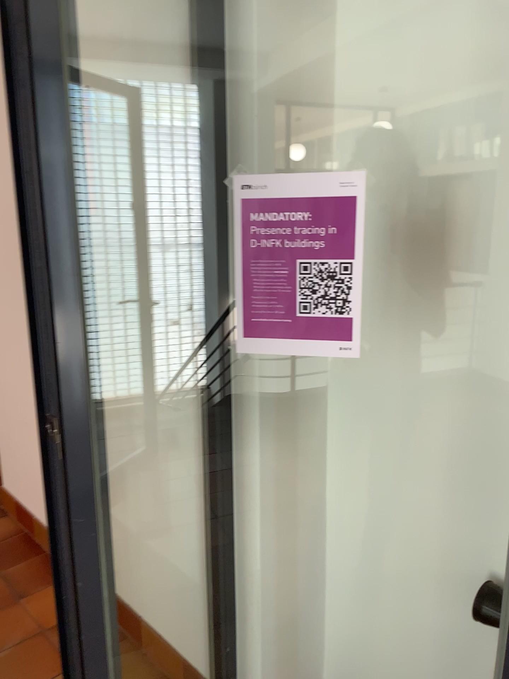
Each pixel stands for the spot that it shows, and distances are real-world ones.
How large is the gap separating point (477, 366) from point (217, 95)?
2.84ft

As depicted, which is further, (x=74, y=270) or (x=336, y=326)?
(x=74, y=270)

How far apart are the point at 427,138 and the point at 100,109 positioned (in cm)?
104

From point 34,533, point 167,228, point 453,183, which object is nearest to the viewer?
point 453,183

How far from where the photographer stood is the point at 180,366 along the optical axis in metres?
1.65

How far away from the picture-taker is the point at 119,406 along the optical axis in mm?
1975

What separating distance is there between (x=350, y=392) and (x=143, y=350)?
0.67 m

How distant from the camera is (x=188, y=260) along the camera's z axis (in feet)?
5.07

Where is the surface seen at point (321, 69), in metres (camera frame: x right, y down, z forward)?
(0.16, -0.64, 1.37)

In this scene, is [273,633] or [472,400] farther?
[273,633]

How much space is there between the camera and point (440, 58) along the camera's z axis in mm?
1227

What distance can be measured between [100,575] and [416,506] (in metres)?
0.79

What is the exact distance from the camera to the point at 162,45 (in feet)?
4.90

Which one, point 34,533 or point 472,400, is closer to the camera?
point 472,400

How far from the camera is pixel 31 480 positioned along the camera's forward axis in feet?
9.67

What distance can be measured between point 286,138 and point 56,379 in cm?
80

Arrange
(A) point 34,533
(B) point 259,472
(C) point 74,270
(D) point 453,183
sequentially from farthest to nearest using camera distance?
(A) point 34,533, (B) point 259,472, (D) point 453,183, (C) point 74,270

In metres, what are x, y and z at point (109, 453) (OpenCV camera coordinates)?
(-0.52, 0.44, 2.02)

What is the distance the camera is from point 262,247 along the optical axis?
919 mm

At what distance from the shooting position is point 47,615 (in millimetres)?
2268

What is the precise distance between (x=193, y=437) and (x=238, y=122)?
89 centimetres

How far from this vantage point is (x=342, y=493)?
163 cm

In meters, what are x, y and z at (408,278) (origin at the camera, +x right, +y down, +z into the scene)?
(0.38, -0.13, 1.37)
